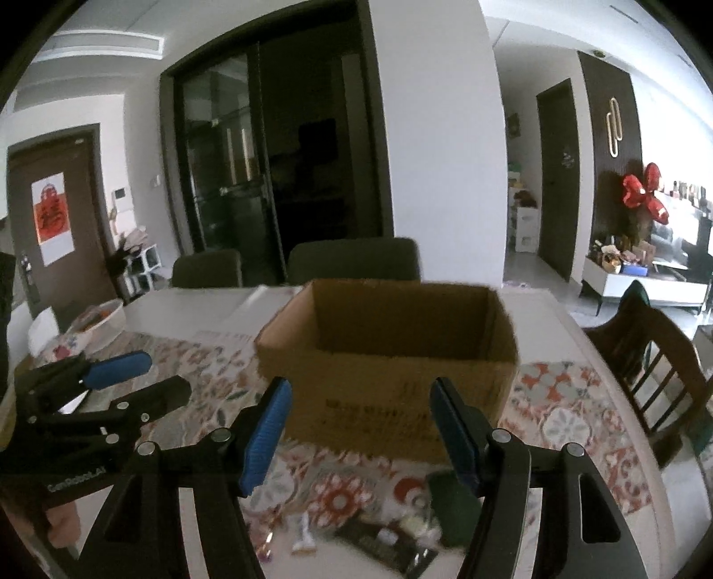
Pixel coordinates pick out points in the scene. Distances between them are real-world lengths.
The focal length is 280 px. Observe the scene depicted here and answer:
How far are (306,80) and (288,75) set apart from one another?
11.9cm

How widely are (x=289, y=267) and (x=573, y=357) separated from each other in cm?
72.1

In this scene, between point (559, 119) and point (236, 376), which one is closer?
point (236, 376)

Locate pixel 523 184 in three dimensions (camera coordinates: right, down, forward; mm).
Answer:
(2255, -1702, 3058)

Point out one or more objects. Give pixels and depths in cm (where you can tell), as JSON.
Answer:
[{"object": "white bowl", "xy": [100, 321]}, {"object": "small pale wrapper", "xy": [303, 535], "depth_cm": 19.5}, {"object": "open brown cardboard box", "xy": [392, 356]}, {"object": "wooden chair", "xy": [660, 370]}, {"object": "dark green packet", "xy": [450, 503], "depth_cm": 20.6}, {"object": "dark flat packet", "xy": [388, 544]}]

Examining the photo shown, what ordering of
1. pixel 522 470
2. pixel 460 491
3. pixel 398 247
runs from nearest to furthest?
pixel 522 470
pixel 460 491
pixel 398 247

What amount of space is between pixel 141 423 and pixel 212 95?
2052 mm

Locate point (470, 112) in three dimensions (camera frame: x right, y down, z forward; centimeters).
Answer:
(52.9, -93.7, 100.3)

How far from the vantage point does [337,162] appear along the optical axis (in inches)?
56.99

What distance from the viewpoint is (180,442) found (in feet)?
0.960

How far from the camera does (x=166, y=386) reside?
121 millimetres

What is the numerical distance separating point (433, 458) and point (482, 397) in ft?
0.365

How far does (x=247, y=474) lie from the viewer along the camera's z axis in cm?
6.0

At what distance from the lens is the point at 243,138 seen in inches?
53.83

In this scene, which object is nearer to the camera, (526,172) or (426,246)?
(426,246)

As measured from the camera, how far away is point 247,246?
1.727 m

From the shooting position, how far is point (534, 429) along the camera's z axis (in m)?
0.270

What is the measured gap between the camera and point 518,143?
290.5 centimetres
